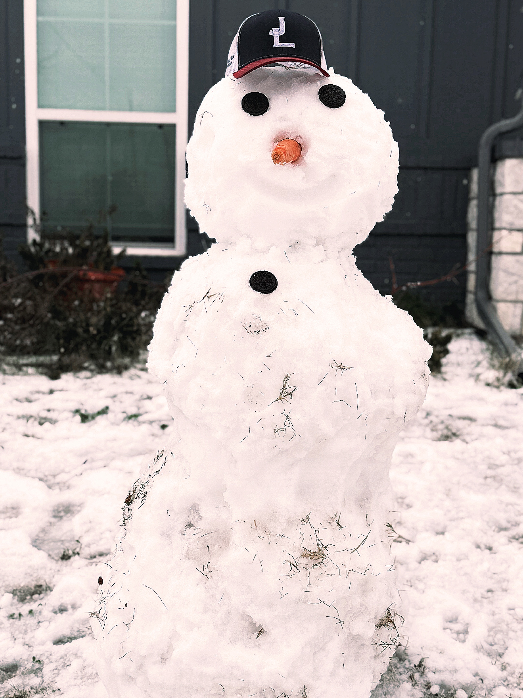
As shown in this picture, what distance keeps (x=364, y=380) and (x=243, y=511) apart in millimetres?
340

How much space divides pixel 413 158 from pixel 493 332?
1739mm

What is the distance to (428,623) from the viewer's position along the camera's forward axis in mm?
1918

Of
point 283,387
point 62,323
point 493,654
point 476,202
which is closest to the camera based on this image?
point 283,387

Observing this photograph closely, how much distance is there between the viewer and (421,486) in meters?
2.83

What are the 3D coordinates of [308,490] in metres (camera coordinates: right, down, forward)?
(0.09, 0.28, 1.37)

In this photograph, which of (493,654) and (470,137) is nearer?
(493,654)

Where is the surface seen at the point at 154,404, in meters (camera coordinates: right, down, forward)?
(-0.57, 0.30, 3.77)

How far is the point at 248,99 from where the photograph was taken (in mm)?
1370

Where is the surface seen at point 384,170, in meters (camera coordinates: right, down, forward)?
(0.25, -0.36, 1.44)

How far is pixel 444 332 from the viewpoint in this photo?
5.39 m

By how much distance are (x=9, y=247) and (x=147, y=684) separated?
5.20 metres

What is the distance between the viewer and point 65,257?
16.4 ft

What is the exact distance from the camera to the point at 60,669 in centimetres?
170

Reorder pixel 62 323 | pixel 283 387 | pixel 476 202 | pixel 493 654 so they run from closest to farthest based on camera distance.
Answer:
pixel 283 387, pixel 493 654, pixel 62 323, pixel 476 202

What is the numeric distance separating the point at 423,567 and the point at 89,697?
3.66 feet

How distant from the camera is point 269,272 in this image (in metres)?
1.35

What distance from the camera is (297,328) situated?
51.1 inches

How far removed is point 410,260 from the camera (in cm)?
603

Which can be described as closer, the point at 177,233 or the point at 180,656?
the point at 180,656

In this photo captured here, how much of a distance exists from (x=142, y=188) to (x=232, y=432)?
16.9ft

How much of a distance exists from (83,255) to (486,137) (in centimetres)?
299

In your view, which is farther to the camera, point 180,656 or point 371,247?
point 371,247
